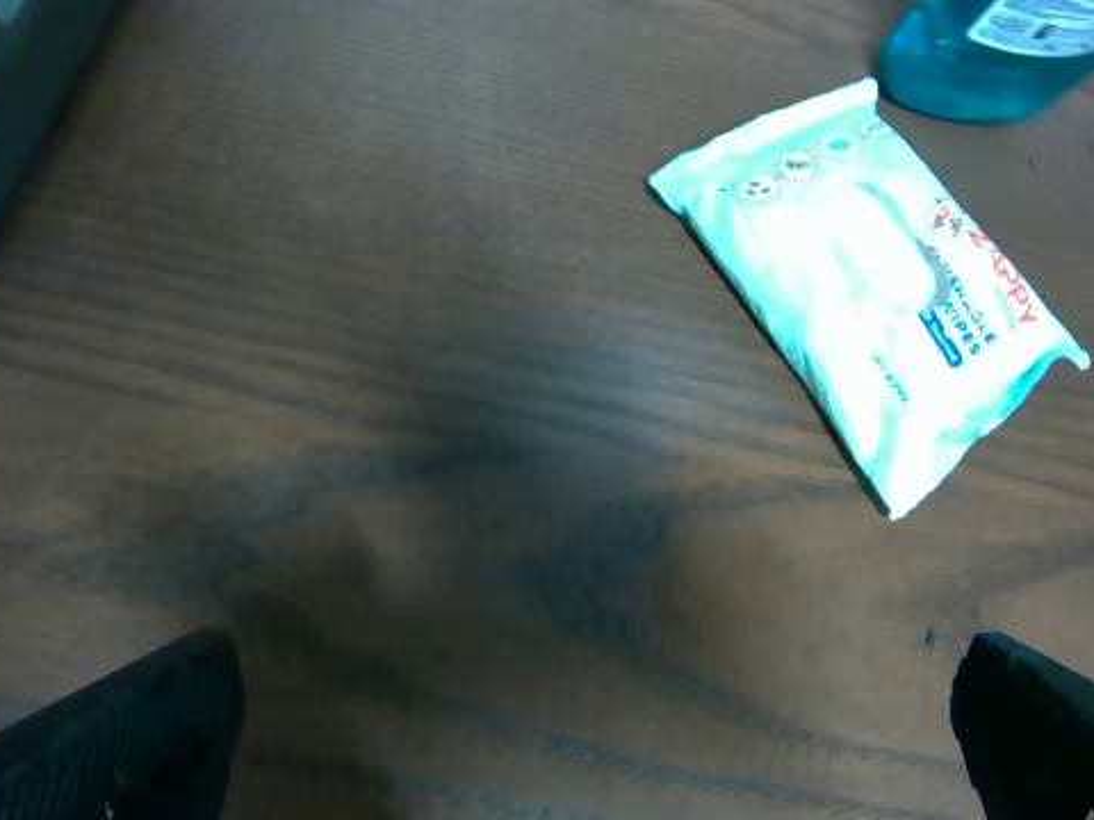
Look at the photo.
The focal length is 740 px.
For this photo, is the teal packet or the bottle closer to the camera?
The teal packet.
length the teal packet please
12.2 centimeters.
Edge to edge, how wide is the teal packet?
6.4 centimeters.
